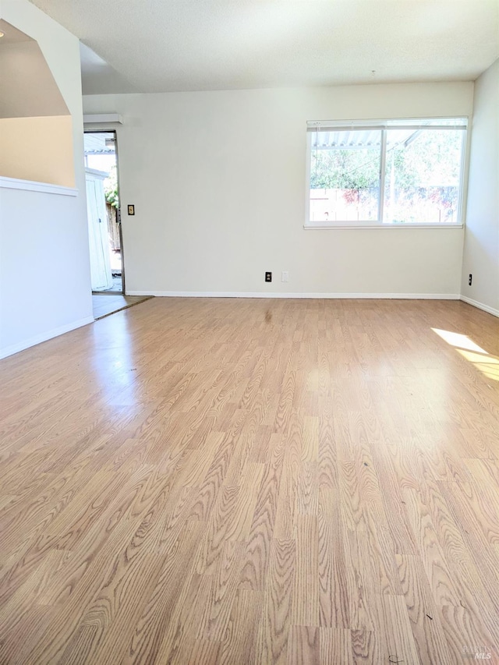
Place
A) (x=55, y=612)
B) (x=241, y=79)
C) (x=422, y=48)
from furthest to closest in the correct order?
(x=241, y=79)
(x=422, y=48)
(x=55, y=612)

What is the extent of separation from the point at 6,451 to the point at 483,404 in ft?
6.72

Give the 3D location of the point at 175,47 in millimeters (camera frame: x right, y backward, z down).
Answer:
(-654, -4207, -2526)

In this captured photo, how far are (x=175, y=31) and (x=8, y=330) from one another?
273cm

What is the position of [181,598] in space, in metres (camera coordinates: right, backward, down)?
(-0.15, -1.02, 0.57)

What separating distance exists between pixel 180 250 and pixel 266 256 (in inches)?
42.5

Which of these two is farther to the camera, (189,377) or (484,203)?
(484,203)

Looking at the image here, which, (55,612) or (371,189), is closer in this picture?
(55,612)

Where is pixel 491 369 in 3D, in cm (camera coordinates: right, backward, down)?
(143, -280, 22)

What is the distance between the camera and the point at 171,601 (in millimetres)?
1013

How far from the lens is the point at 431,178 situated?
5508mm

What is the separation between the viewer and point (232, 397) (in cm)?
233

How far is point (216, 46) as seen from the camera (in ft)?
13.7

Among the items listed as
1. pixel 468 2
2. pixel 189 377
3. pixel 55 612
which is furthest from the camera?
pixel 468 2

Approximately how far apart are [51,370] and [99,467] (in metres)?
1.39

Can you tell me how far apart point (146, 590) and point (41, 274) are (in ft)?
10.0

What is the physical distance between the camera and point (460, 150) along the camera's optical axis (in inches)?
214

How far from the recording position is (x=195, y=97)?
5.62 metres

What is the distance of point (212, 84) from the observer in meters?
5.31

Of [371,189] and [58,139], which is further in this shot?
[371,189]

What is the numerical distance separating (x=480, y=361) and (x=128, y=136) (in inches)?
190

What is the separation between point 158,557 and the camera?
116 centimetres

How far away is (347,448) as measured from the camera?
1753 mm
